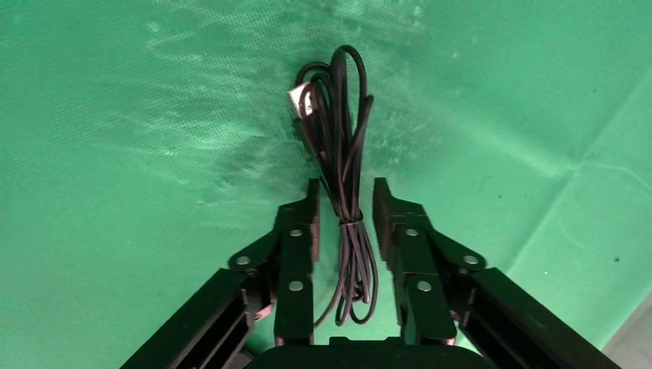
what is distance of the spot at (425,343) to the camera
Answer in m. 0.072 m
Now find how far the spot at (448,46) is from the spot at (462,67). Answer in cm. 1.3 cm
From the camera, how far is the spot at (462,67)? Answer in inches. 6.6 in
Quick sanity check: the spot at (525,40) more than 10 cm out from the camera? yes
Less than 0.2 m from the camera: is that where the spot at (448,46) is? yes
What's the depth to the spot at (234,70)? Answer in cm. 14.4 cm
